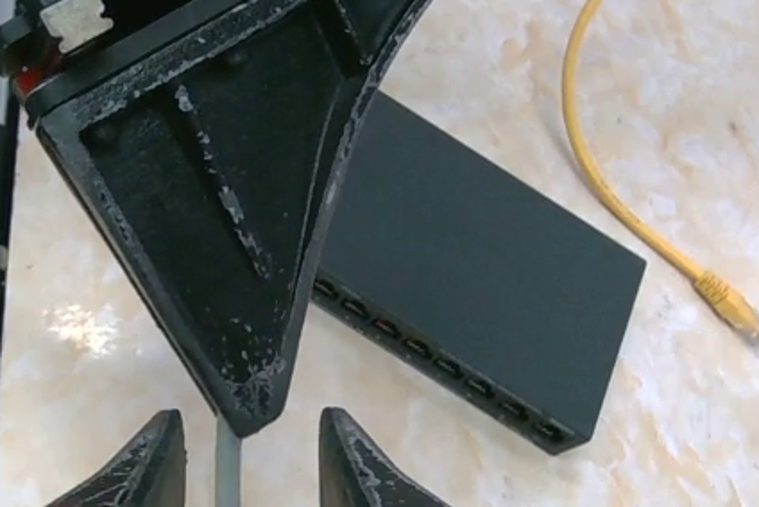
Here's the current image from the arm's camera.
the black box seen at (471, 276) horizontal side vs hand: right
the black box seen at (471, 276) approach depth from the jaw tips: 14 centimeters
